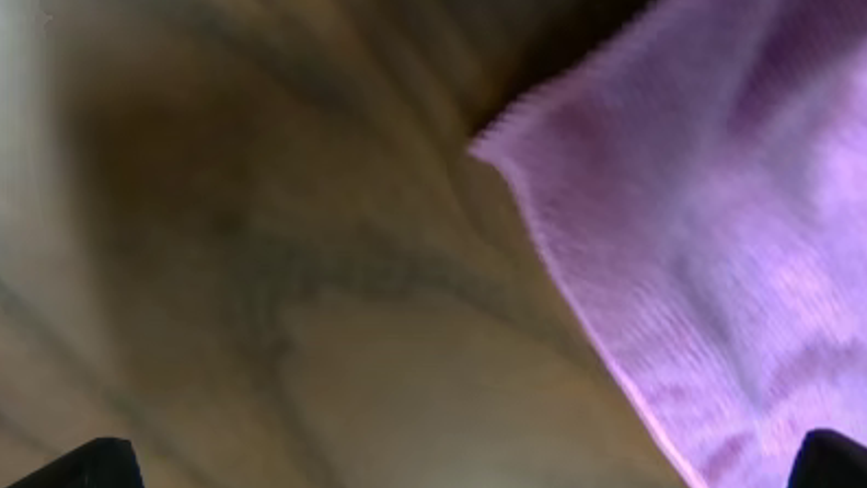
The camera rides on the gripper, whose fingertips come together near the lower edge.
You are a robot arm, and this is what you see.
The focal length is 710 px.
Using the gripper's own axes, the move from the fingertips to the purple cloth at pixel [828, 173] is 94 millimetres right, 5 millimetres up and 93 millimetres forward.
